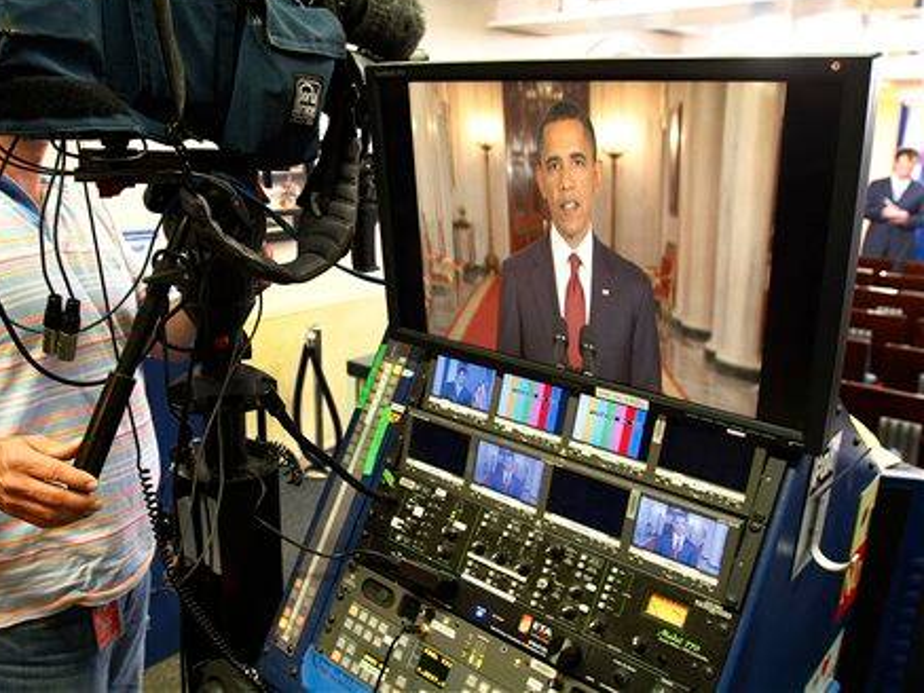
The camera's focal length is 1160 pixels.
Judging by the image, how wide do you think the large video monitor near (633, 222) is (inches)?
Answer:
20.9 in wide.
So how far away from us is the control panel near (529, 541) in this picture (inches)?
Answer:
It's roughly 55.4 in from the lens.
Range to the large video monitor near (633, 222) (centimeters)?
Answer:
I'd say 129.0 cm.
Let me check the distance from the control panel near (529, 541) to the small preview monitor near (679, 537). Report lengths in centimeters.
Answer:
I get 19.0 cm.
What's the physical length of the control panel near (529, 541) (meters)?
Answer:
0.564 m.
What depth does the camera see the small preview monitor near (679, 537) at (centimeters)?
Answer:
About 130.0 cm.
